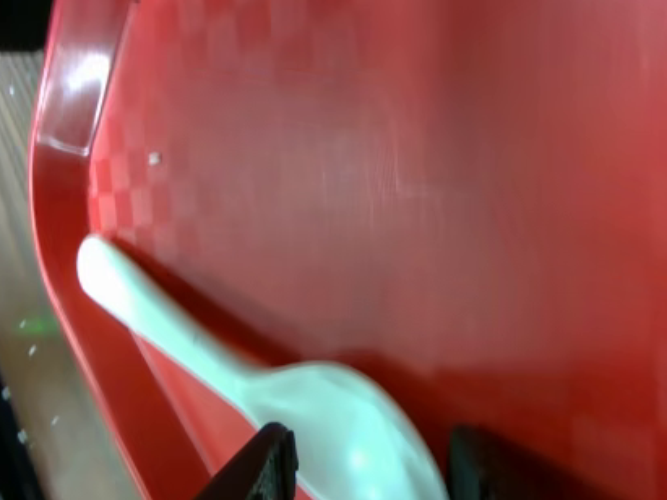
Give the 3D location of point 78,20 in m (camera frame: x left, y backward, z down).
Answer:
(0.077, -0.164, -0.069)

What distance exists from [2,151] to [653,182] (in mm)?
285

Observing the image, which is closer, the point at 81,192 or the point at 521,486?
the point at 521,486

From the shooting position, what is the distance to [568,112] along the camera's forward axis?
0.077 meters

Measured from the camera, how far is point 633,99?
0.230 ft

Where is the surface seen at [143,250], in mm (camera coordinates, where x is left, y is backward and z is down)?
(60, -171, 0)

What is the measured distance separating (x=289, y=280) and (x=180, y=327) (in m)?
0.045

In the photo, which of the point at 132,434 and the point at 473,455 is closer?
the point at 473,455

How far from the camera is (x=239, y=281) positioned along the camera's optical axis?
0.448 ft

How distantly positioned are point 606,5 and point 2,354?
33.3 cm

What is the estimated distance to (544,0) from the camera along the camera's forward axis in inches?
3.06

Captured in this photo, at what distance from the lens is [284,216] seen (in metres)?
0.122

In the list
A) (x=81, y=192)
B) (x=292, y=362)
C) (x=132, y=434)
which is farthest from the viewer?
(x=81, y=192)

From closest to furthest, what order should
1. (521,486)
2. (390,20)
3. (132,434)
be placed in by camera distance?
(521,486), (390,20), (132,434)

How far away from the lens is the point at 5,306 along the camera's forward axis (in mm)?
291

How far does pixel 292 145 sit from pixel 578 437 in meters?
0.081

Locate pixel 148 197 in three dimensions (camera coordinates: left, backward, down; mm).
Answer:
(56, -165, -16)

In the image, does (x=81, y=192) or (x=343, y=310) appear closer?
(x=343, y=310)

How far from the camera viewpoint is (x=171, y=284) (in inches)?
6.32

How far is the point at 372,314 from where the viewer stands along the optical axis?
4.18 inches

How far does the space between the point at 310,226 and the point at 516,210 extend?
4.8cm

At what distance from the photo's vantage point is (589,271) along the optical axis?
76 mm

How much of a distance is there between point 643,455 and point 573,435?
0.40 inches
